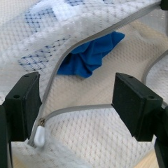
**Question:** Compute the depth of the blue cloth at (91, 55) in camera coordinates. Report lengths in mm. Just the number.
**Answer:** 226

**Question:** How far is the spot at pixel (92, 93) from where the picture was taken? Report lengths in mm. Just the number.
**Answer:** 221

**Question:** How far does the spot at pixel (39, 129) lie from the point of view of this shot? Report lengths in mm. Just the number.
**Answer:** 173

